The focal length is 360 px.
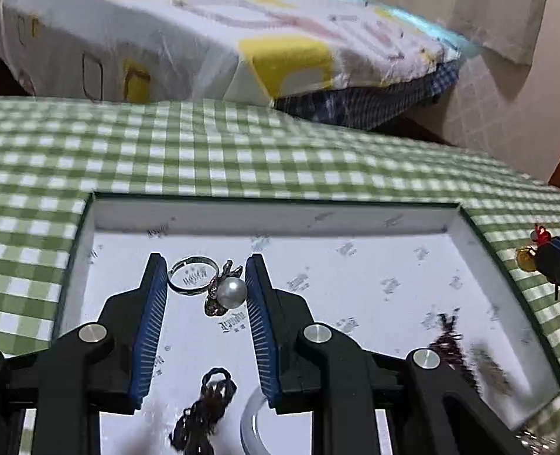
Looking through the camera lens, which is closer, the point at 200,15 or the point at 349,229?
the point at 349,229

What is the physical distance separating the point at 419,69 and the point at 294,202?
1.06 meters

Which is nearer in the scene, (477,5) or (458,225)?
(458,225)

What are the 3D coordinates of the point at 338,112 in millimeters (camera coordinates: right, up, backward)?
(118, 216, -667)

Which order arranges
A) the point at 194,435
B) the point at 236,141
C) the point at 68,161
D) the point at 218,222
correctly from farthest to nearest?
the point at 236,141 > the point at 68,161 > the point at 218,222 > the point at 194,435

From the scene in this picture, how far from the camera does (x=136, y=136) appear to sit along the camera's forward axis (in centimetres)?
34.0

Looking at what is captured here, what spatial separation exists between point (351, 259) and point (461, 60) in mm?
1629

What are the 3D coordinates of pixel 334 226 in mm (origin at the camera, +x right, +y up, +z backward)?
(46, 0, -299)

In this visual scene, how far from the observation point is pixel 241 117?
441 mm

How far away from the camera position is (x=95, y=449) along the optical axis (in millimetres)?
48

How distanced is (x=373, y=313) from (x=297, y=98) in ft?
1.38

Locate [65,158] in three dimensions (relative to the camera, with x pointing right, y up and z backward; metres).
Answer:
(-0.199, 0.061, -0.289)

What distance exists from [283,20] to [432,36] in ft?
3.75

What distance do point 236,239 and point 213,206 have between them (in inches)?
1.31

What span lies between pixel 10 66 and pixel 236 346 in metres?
1.47

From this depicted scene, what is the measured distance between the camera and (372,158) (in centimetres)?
39.9

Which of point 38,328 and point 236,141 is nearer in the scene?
point 38,328

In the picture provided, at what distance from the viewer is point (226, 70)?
455mm

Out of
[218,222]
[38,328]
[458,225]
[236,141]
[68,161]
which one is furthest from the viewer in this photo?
[236,141]

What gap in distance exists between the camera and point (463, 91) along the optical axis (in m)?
1.51

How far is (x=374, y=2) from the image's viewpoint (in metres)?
1.50

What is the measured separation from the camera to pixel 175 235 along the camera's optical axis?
26.0cm

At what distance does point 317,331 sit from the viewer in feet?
0.26
